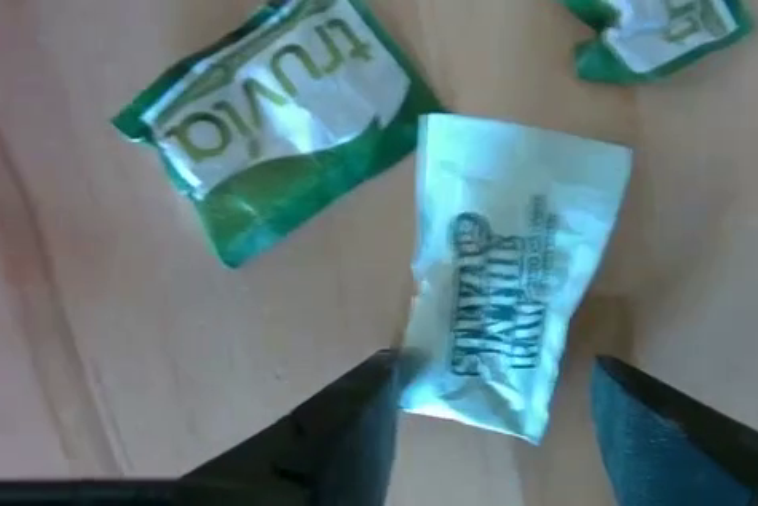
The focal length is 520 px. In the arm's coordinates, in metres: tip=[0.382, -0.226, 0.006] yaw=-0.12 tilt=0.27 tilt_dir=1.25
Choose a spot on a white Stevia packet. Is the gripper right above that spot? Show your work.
White Stevia packet: at (511, 280)
Where the gripper would land: (503, 381)
Error right in the picture ≈ 0.001 m
Error up in the picture ≈ 0.021 m
Picture right, in the arm's axes = (cos(yaw), sin(yaw)) = (cos(-0.12), sin(-0.12)) = (0.993, -0.120)
Picture up, in the arm's axes = (-sin(yaw), cos(yaw)) = (0.120, 0.993)
Move = error right * picture right + error up * picture up = 0.001 * (0.993, -0.120) + 0.021 * (0.120, 0.993) = (0.004, 0.021) m
Target = tip + move = (0.382, -0.226) + (0.004, 0.021) = (0.386, -0.205) m
Distance to move = sqrt(0.004^2 + 0.021^2) = 0.021 m
Lined up (within 0.02 m)? 0.021 >= 0.02, so no
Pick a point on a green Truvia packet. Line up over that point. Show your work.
Green Truvia packet: at (268, 130)
Where the gripper would land: (503, 381)
Error right in the picture ≈ -0.045 m
Error up in the picture ≈ 0.050 m
Picture right, in the arm's axes = (cos(yaw), sin(yaw)) = (cos(-0.12), sin(-0.12)) = (0.993, -0.120)
Picture up, in the arm's axes = (-sin(yaw), cos(yaw)) = (0.120, 0.993)
Move = error right * picture right + error up * picture up = -0.045 * (0.993, -0.120) + 0.050 * (0.120, 0.993) = (-0.039, 0.055) m
Target = tip + move = (0.382, -0.226) + (-0.039, 0.055) = (0.343, -0.171) m
Distance to move = sqrt((-0.039)^2 + 0.055^2) = 0.067 m
Already lined up (within 0.02 m)? 0.067 >= 0.02, so no
